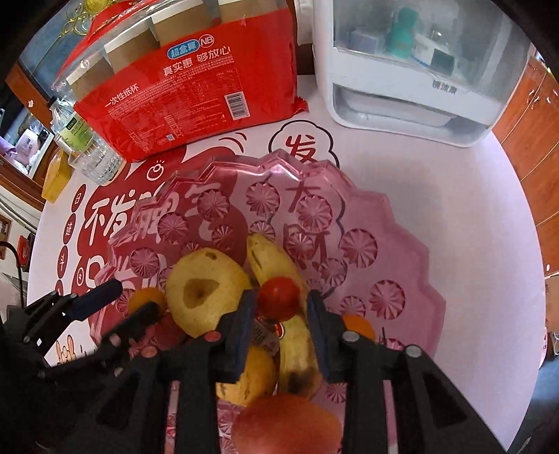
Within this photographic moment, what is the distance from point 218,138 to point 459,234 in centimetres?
32.1

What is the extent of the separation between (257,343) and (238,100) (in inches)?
10.00

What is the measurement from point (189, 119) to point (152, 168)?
0.10 m

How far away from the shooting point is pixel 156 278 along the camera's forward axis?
170 mm

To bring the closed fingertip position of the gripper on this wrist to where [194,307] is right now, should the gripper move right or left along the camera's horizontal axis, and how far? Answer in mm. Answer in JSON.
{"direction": "left", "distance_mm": 58}

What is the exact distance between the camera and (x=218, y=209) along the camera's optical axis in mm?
174

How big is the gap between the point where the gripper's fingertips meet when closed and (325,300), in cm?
5.5

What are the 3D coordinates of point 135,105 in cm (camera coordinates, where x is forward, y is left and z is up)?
(16.6, 16.8, 15.6)

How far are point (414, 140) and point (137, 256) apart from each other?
345 mm

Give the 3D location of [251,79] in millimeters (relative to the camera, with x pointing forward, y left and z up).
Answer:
(180, 31, 172)

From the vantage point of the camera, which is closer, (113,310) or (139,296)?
(139,296)

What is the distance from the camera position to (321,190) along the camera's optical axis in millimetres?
148

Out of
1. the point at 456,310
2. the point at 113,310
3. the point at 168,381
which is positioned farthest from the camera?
the point at 113,310

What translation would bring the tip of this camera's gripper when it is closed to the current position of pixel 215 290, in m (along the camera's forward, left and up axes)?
(0.004, 0.043, 0.004)

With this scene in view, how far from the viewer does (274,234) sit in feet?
0.58

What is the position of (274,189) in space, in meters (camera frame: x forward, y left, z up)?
(0.161, 0.005, 0.039)

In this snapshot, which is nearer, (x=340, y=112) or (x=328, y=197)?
(x=328, y=197)

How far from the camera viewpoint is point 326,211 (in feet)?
0.51

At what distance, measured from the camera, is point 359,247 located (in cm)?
14.6

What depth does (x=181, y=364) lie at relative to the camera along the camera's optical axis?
6.4cm

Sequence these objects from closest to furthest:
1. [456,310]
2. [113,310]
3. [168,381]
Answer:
[168,381] → [456,310] → [113,310]

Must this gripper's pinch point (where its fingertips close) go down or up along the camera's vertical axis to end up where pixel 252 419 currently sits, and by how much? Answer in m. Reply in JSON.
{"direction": "down", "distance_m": 0.065}

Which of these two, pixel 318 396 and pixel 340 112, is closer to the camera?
pixel 318 396

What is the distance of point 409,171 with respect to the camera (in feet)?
0.68

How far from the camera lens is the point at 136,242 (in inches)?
6.15

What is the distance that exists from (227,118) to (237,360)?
0.840ft

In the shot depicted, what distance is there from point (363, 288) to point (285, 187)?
9.6 cm
